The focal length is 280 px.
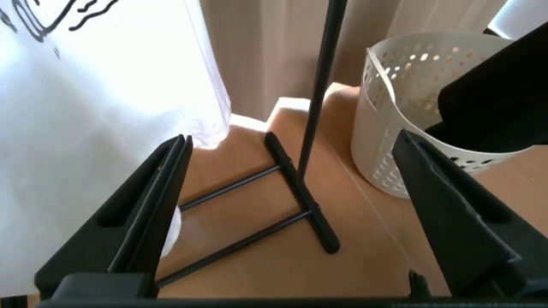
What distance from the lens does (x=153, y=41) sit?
346 mm

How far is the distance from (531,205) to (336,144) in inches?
23.51

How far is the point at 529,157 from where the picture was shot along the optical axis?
919 millimetres

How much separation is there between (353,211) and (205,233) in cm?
42.0

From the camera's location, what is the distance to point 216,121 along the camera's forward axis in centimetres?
50.8

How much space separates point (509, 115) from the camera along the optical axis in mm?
492

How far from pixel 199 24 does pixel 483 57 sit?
29.70 inches

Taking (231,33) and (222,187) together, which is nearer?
(231,33)

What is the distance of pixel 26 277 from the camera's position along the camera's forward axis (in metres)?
0.277

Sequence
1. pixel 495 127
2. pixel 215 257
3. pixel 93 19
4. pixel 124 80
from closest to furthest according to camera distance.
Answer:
pixel 93 19
pixel 124 80
pixel 495 127
pixel 215 257

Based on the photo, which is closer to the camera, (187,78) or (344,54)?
(187,78)

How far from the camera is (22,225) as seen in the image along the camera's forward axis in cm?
24.0

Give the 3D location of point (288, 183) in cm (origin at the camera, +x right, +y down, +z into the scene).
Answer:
(5.0, 8.8, 84.7)

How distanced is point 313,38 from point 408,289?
0.702 metres

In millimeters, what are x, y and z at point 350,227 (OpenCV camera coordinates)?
(220, 205, 786)

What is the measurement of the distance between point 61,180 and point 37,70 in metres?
0.095

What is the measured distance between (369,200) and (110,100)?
0.717 metres

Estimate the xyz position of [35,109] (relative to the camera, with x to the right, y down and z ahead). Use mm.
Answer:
(-179, -34, 210)

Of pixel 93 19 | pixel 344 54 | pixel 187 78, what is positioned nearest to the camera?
pixel 93 19

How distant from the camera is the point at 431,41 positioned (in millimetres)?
759

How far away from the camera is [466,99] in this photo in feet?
1.889

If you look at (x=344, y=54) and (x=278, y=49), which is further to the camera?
(x=344, y=54)

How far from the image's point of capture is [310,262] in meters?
0.734
